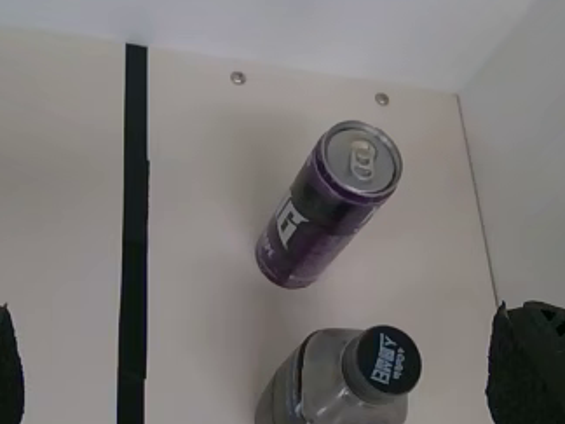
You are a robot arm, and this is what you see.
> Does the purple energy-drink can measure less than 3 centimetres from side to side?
No.
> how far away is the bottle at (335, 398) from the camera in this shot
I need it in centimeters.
37.8 centimetres.
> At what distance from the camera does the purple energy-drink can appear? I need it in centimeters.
41.8 centimetres.
